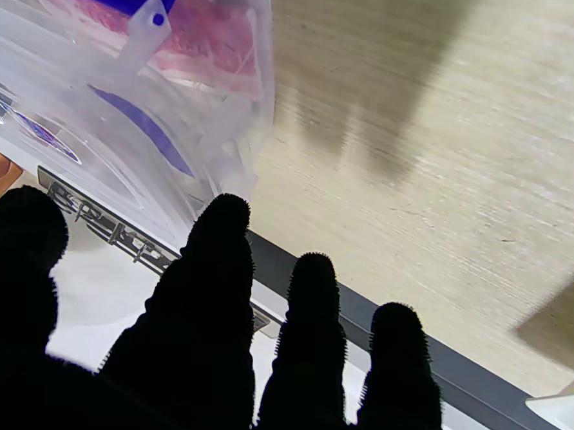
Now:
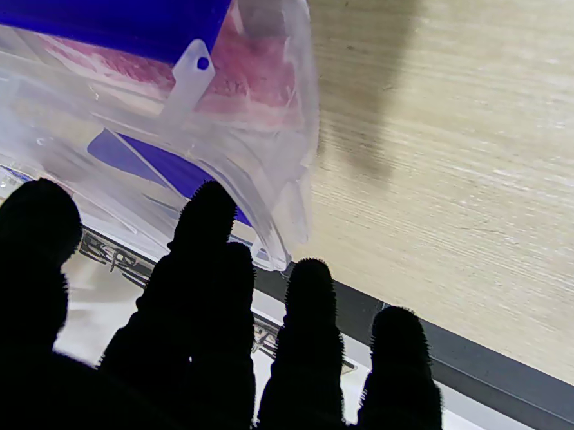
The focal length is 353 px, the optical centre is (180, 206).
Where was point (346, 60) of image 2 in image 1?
[299, 38]
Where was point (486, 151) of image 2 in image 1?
[409, 138]
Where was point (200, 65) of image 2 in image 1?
[155, 21]
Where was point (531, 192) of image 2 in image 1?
[444, 180]
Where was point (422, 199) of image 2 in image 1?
[359, 178]
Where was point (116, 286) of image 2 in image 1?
[81, 236]
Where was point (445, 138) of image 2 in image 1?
[378, 122]
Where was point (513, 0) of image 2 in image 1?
[431, 2]
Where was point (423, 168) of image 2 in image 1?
[360, 149]
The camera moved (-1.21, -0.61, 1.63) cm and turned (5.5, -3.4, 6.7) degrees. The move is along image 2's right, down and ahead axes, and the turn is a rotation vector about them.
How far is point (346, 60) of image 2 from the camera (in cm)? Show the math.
Same point in image 1: (299, 38)
Lens distortion: small
Without the rotation = (299, 38) rotated by (-5.5, 3.4, -6.7) degrees = (299, 62)
Shift in x = 299 − 346 = -47 px
Pixels from centre = 299 − 180 = 119 px
Depth = (focal length × move right − pixels from centre × move ahead) ÷ shift = (353 × (-1.21) − 119 × 1.63) ÷ (-47) = (-427.13 − 193.97) ÷ (-47) = -621.1 ÷ (-47) = 13.2 cm
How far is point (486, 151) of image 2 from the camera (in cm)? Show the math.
Same point in image 1: (409, 138)
Lens distortion: small
Without the rotation = (409, 138) rotated by (-5.5, 3.4, -6.7) degrees = (428, 143)
Shift in x = 428 − 486 = -58 px
Pixels from centre = 428 − 180 = 248 px
Depth = (focal length × move right − pixels from centre × move ahead) ÷ shift = (353 × (-1.21) − 248 × 1.63) ÷ (-58) = (-427.13 − 404.24) ÷ (-58) = -831.37 ÷ (-58) = 14.3 cm
